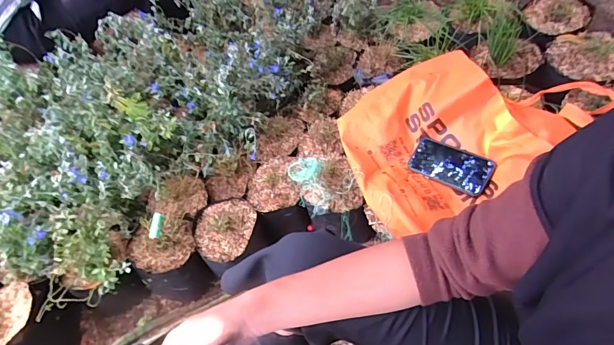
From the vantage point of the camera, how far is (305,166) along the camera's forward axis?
800mm

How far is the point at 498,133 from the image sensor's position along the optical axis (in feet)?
2.219

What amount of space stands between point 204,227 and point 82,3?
0.804 m

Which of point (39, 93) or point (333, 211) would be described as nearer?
point (333, 211)

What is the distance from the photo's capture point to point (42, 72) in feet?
3.377

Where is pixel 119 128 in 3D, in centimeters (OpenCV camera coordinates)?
(-45.6, -10.8, 89.4)

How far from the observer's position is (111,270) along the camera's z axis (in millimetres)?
708

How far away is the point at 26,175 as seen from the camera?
2.800ft

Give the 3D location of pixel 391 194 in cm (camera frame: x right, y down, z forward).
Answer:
(15.5, 4.1, 67.7)

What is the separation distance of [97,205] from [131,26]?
1.871ft

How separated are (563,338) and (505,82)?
69.3 centimetres

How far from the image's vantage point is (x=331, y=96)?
1.021 m

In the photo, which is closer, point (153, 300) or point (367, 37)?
point (153, 300)

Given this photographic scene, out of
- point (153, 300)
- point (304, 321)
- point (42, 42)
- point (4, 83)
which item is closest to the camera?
point (304, 321)

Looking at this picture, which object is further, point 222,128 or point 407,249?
point 222,128

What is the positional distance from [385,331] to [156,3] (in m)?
1.071

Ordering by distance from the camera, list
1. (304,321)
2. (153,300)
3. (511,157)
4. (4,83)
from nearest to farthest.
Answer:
(304,321) < (511,157) < (153,300) < (4,83)

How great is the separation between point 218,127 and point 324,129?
269 mm

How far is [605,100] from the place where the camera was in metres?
0.709

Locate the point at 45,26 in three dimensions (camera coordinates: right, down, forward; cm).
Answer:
(-77.7, -43.3, 109.1)

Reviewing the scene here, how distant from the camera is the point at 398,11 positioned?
982 millimetres

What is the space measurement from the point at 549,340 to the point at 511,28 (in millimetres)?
741

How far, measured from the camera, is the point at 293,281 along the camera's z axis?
15.01 inches
